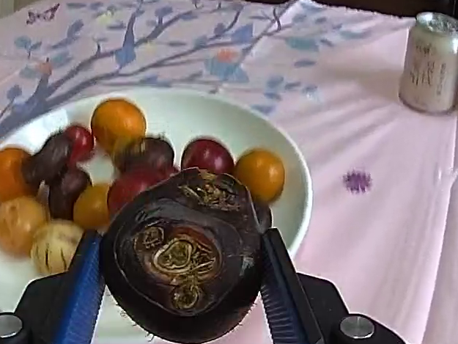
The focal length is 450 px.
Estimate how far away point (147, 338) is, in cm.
21.4
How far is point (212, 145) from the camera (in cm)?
32.6
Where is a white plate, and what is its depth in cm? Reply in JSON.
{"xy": [178, 115], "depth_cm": 40.7}
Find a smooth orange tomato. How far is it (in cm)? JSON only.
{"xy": [3, 178], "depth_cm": 31.6}
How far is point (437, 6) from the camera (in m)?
1.030
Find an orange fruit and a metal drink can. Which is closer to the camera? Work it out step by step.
Orange fruit: pixel (259, 169), depth ~ 31.3 cm
Metal drink can: pixel (434, 59), depth ~ 38.6 cm
Compare the depths: 31.3 < 38.6
Closer to the camera: orange fruit
